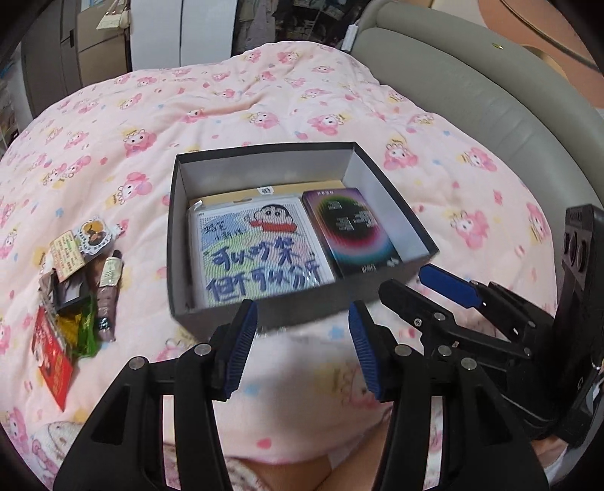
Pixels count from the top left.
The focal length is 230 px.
Depth comparison between the spot at pixel x=322, y=228 and the spot at pixel x=359, y=53: which is farther?
(a) the spot at pixel x=359, y=53
(b) the spot at pixel x=322, y=228
a
the depth at the spot at pixel x=155, y=144?
(a) 88 centimetres
(b) 41 centimetres
b
By how much does the camera's distance to the spot at pixel x=182, y=181 exceed its distance to the spot at pixel x=219, y=411?
(a) 8 centimetres
(b) 14 centimetres
b
Give the depth of the spot at pixel x=253, y=351 relative to the camera.
(a) 25 centimetres
(b) 12 centimetres
(c) 6 centimetres
(d) 51 centimetres
a
The spot at pixel x=359, y=53 from the spot at pixel x=155, y=144, distance?
(a) 57 centimetres
(b) 106 centimetres
b
distance camera the spot at pixel x=219, y=277
(a) 56 centimetres
(b) 26 centimetres
b
